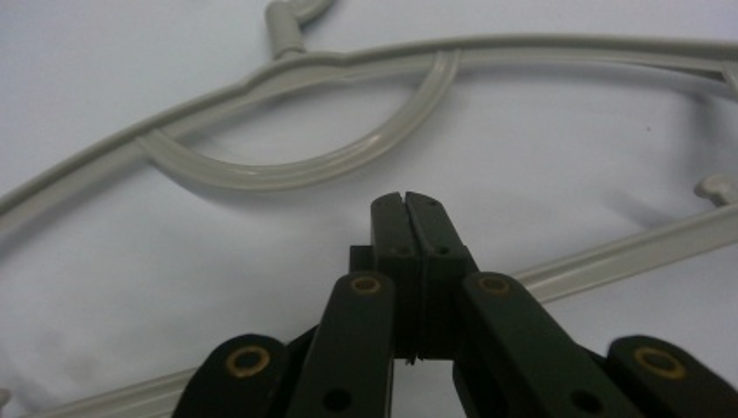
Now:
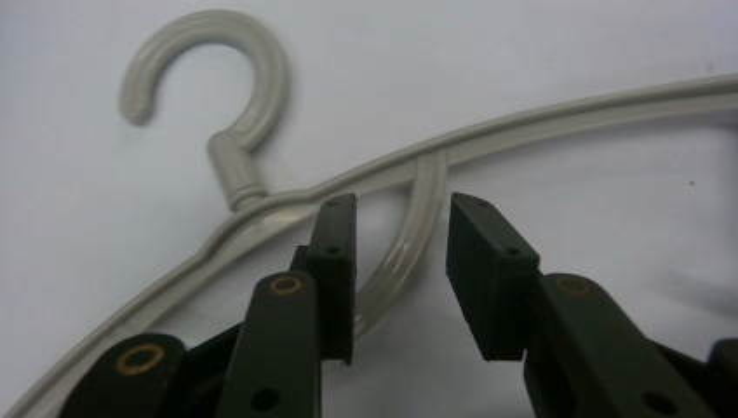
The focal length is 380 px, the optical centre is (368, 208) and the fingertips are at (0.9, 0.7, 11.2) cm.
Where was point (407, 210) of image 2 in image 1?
[408, 102]
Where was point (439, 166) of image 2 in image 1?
[452, 65]
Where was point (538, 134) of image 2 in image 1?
[536, 57]
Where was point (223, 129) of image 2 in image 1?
[284, 2]
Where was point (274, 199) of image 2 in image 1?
[312, 56]
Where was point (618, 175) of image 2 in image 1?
[592, 110]
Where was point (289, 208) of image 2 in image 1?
[324, 67]
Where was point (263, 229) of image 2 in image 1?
[297, 80]
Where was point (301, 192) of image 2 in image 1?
[338, 55]
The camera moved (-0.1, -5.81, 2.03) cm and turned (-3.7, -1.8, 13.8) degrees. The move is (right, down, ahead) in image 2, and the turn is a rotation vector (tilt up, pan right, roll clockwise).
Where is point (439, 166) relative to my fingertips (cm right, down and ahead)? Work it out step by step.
Same point in image 1: (452, 65)
Lens distortion: small
Without the rotation = (452, 65) rotated by (3.7, 1.8, -13.8) degrees = (426, 17)
Disparity in y = 17 - 166 = -149 px
Pixels from centre = 17 - 208 = -191 px
Depth = (focal length · move down - pixels from centre · move ahead) / disparity = (380 · (-5.81) - (-191) · 2.03) / (-149) = (-2207.8 - (-387.73)) / (-149) = -1820.07 / (-149) = 12.2 cm
Right of the camera = (x - centre x) · depth / focal length = (439 - 368) · 12.2 / 380 = 2.3 cm
Down from the camera = (y - centre y) · depth / focal length = (166 - 208) · 12.2 / 380 = -1.3 cm
From the fingertips = (right, down, depth) - fingertips = (2.3, -1.3, 12.2) - (0.9, 0.7, 11.2) = (1.4, -2.0, 1.0) cm
Between the fingers? no
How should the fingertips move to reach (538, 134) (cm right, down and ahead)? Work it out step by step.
Same point in image 1: (536, 57)
Lens distortion: small
Without the rotation = (536, 57) rotated by (3.7, 1.8, -13.8) degrees = (510, -14)
Disparity in y = -14 - 134 = -148 px
Pixels from centre = -14 - 208 = -222 px
Depth = (focal length · move down - pixels from centre · move ahead) / disparity = (380 · (-5.81) - (-222) · 2.03) / (-148) = (-2207.8 - (-450.66)) / (-148) = -1757.14 / (-148) = 11.9 cm
Right of the camera = (x - centre x) · depth / focal length = (538 - 368) · 11.9 / 380 = 5.3 cm
Down from the camera = (y - centre y) · depth / focal length = (134 - 208) · 11.9 / 380 = -2.3 cm
From the fingertips = (right, down, depth) - fingertips = (5.3, -2.3, 11.9) - (0.9, 0.7, 11.2) = (4.4, -3.0, 0.7) cm
Between the fingers? no
